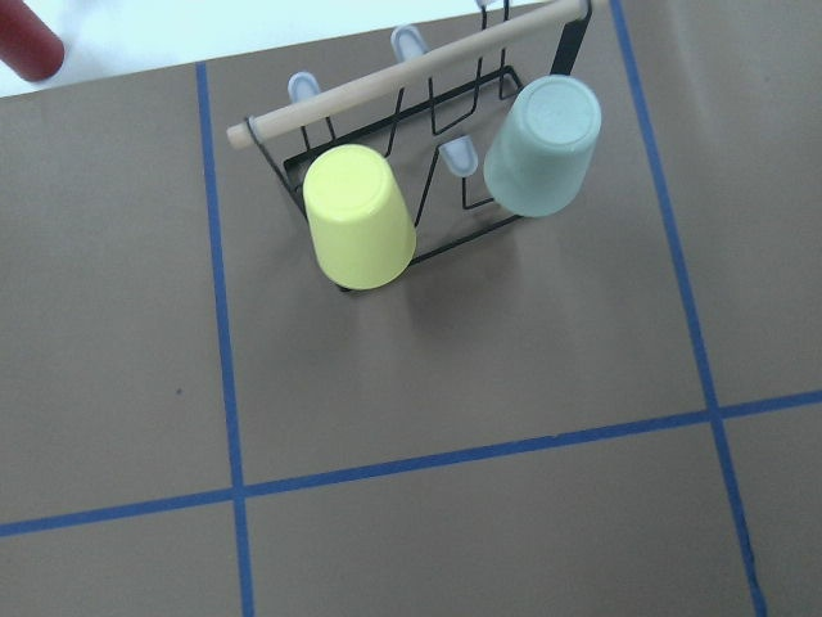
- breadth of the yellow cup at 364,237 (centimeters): 6.5
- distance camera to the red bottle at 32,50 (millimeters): 655
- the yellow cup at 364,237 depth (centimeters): 38.9
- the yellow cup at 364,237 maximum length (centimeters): 10.4
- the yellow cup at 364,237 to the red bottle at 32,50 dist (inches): 20.8
